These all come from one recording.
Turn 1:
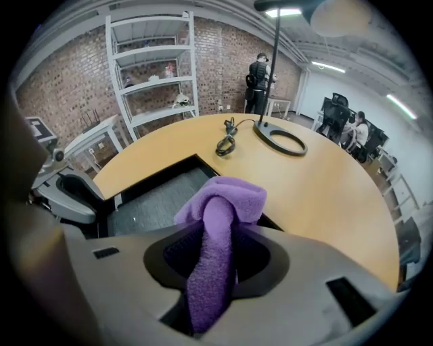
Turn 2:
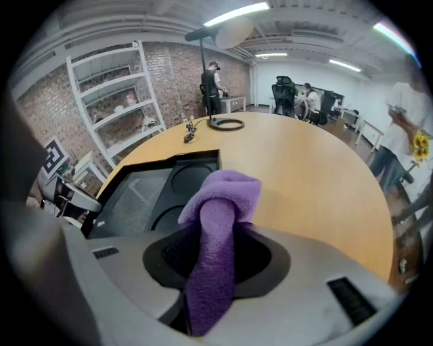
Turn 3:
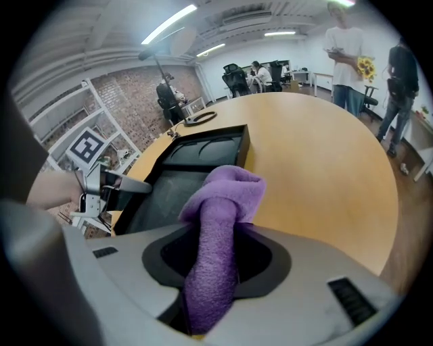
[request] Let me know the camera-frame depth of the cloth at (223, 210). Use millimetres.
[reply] ~86 millimeters.
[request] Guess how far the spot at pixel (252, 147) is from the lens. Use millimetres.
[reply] ~204 millimeters.
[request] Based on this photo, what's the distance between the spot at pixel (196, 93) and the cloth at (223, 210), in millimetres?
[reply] ~5086 millimeters.
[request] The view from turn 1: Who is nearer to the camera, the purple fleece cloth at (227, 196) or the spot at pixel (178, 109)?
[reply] The purple fleece cloth at (227, 196).
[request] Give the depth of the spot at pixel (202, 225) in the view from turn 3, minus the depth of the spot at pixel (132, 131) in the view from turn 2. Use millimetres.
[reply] -1370 millimeters.
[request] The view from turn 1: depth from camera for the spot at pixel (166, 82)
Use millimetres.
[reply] ~876 millimeters.
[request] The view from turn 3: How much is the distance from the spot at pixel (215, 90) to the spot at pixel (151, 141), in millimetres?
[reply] ~3979 millimeters.
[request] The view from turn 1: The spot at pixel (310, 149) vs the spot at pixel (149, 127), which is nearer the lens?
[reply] The spot at pixel (310, 149).
